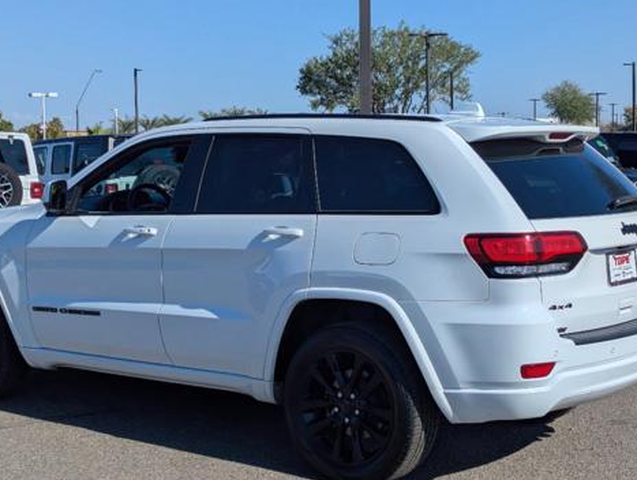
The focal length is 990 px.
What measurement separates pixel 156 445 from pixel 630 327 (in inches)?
104

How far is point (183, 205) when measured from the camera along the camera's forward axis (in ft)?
17.9

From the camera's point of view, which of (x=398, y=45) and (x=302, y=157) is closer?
(x=302, y=157)

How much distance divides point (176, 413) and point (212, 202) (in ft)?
5.19

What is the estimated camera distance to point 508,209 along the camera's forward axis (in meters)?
4.48

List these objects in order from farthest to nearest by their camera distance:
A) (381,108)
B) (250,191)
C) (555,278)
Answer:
(381,108) → (250,191) → (555,278)

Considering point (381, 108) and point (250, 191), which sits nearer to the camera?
point (250, 191)

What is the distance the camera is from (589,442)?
5.53 m

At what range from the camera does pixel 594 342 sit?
4.60 meters

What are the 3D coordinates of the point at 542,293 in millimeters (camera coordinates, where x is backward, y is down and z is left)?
(-4418, 240, -994)

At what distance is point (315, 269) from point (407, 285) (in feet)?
1.64

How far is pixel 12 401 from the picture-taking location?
258 inches

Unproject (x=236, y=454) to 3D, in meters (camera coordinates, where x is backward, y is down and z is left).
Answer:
(-5.36, 1.17, 0.45)

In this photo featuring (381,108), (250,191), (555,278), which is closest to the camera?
(555,278)

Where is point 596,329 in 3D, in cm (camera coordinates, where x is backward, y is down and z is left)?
(-466, 42, -130)

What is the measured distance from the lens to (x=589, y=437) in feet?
18.5

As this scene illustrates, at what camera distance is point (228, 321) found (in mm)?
5164

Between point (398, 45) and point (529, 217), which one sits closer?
point (529, 217)

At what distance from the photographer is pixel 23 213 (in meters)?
6.32

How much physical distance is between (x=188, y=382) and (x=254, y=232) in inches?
38.4

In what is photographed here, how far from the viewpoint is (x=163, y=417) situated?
6119 mm

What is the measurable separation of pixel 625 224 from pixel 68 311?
3.19 meters

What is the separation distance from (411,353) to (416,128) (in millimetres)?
1089
